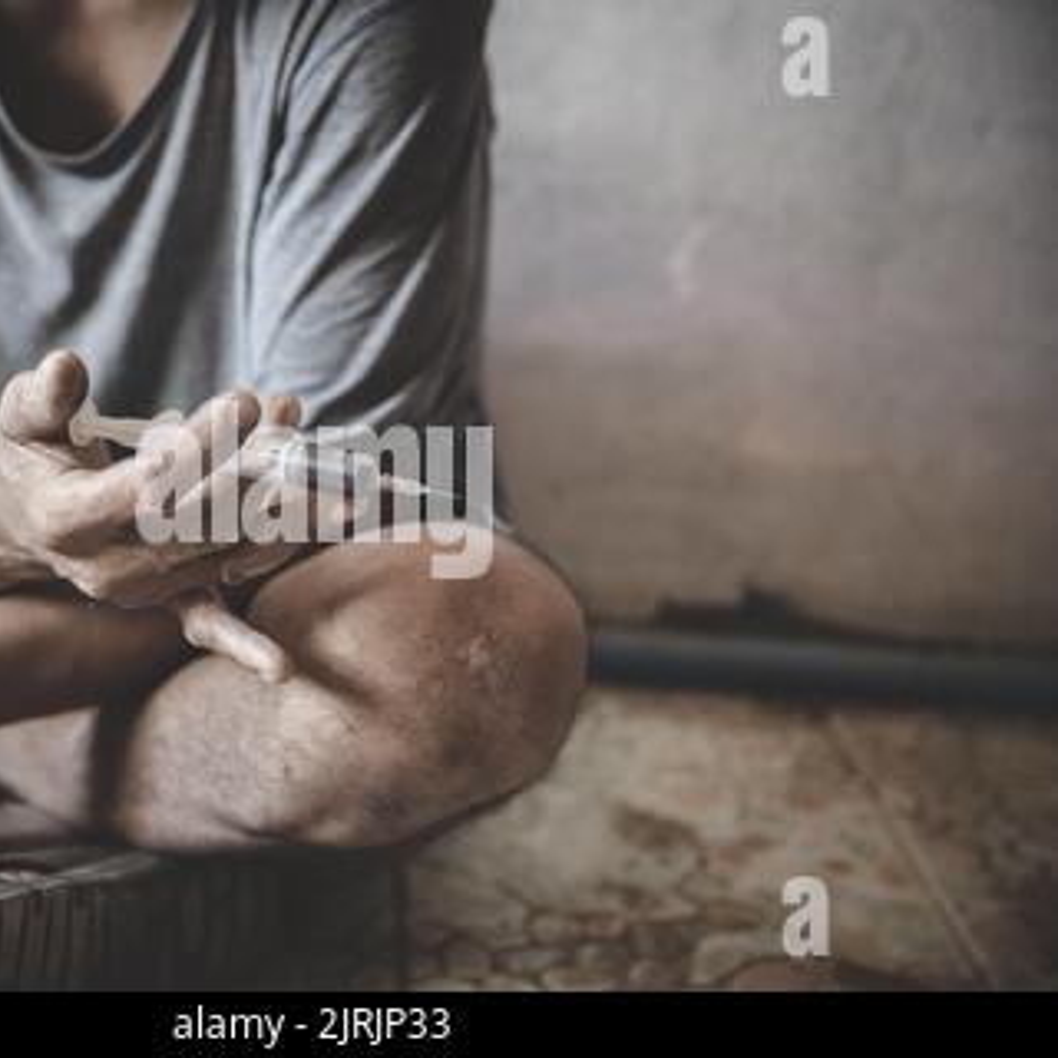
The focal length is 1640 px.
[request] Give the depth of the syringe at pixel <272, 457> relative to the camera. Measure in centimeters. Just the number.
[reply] 62.1
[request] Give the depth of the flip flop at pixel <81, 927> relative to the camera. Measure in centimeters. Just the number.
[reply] 69.7
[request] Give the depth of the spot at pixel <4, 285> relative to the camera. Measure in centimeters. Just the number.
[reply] 78.2
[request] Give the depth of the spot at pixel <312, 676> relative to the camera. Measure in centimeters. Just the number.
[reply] 68.2
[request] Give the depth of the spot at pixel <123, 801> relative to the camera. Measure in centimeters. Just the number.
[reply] 74.0
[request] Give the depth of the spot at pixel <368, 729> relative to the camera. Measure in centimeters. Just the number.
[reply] 67.0
